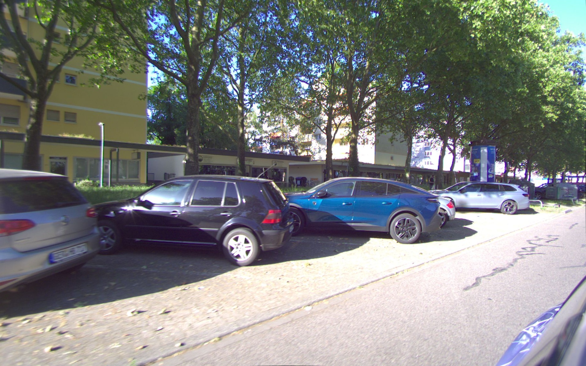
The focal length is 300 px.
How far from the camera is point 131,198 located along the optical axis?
17.9 feet

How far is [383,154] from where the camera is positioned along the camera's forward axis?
2103 inches

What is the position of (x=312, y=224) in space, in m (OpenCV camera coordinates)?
(0.58, 1.07, 7.44)

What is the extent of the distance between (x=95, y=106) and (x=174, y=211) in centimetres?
2396

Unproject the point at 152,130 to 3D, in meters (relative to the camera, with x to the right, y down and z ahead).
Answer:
(-22.21, -7.65, 49.31)

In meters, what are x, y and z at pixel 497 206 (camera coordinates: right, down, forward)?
(9.88, 1.21, 14.35)

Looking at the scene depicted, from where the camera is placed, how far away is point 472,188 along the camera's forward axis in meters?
15.8

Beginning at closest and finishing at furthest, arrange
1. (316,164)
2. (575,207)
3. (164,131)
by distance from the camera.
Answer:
(575,207) < (316,164) < (164,131)

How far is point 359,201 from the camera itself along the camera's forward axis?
7306 mm

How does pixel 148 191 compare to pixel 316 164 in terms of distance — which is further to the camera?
pixel 316 164

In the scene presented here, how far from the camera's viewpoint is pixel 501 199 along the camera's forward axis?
46.8 ft

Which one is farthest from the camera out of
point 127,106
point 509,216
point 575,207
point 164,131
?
point 164,131

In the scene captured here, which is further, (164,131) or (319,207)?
(164,131)

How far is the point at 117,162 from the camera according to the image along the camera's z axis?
2161 centimetres

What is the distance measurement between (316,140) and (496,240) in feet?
173

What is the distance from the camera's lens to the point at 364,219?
7.28 meters

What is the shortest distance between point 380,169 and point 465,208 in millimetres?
34331

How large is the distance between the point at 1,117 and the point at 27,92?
32.0ft

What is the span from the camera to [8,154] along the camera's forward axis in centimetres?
2084

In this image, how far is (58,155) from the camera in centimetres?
2296

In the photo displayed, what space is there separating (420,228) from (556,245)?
328 cm

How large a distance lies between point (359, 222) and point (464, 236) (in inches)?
123
